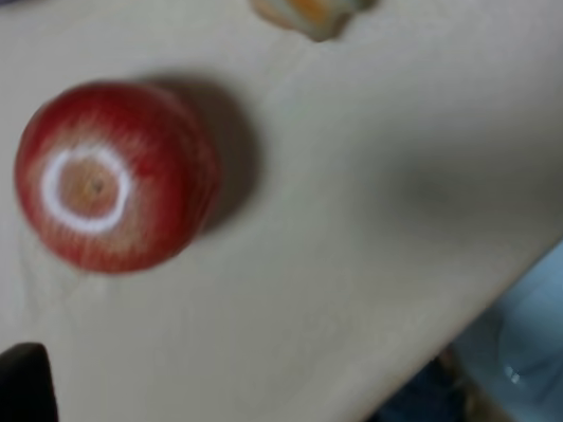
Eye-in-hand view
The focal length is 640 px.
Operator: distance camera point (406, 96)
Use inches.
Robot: ~11.2 inches
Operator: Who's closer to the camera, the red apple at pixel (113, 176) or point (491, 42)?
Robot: The red apple at pixel (113, 176)
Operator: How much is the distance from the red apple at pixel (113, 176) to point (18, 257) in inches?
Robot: ~4.3 inches
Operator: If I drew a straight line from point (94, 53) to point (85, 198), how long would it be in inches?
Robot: ~3.5 inches
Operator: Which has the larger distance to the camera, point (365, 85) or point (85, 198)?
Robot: Point (365, 85)
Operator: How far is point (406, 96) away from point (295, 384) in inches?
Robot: ~5.7 inches
